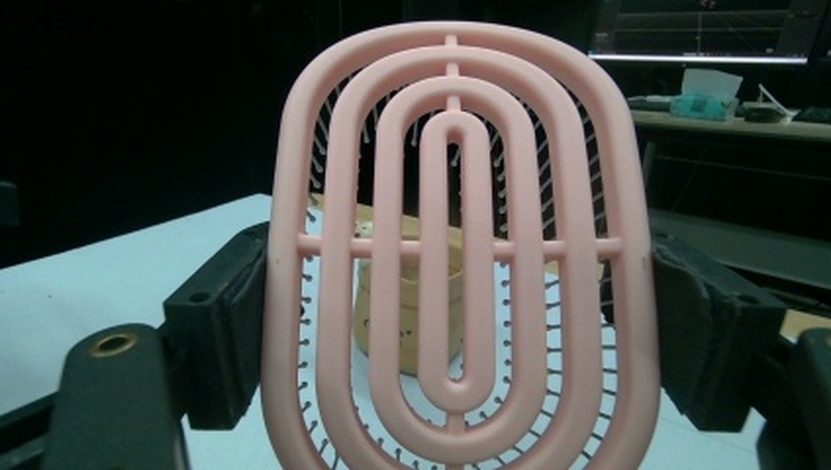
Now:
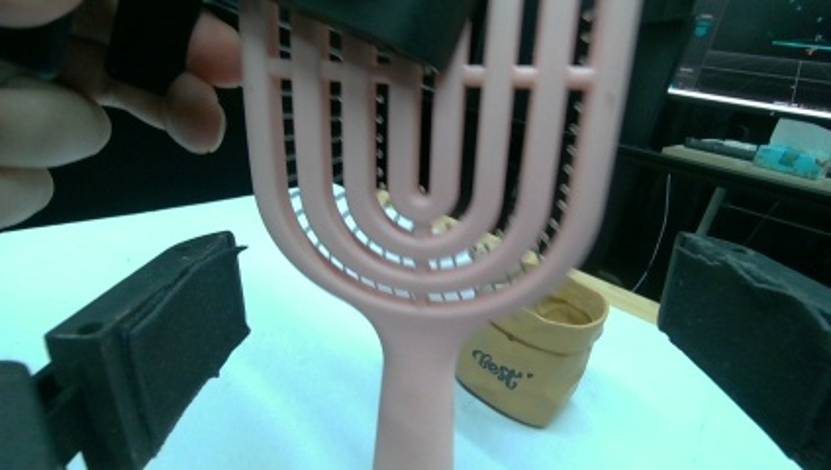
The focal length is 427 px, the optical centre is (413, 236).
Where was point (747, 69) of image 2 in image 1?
[655, 27]
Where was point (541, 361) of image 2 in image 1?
[414, 316]
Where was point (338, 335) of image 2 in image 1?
hidden
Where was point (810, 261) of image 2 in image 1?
[740, 196]
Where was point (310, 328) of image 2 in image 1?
hidden
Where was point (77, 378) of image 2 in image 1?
on the gripper
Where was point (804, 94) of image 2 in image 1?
[708, 43]
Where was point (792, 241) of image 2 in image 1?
[722, 181]
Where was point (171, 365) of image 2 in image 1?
on the gripper
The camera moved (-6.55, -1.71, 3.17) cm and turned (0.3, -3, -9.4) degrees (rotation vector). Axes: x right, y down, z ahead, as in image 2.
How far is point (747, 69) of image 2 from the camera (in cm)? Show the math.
Match in image 1: (655, 27)
Lens distortion: small
With the camera's turn undone = (655, 27) rotated by (-0.3, 3, 9.4) degrees = (717, 68)
Shift in x = 717 − 747 = -30 px
Pixels from centre = 717 − 413 = 304 px
Depth = (focal length × move right − pixels from centre × move ahead) / shift = (427 × (-6.55) − 304 × 3.17) / (-30) = (-2796.85 − 963.68) / (-30) = -3760.53 / (-30) = 125.4 cm
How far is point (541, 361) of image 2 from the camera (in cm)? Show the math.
Match in image 1: (414, 316)
Lens distortion: small
With the camera's turn undone = (414, 316) rotated by (-0.3, 3, 9.4) degrees = (423, 319)
Shift in x = 423 − 541 = -118 px
Pixels from centre = 423 − 413 = 10 px
Depth = (focal length × move right − pixels from centre × move ahead) / shift = (427 × (-6.55) − 10 × 3.17) / (-118) = (-2796.85 − 31.7) / (-118) = -2828.55 / (-118) = 24.0 cm
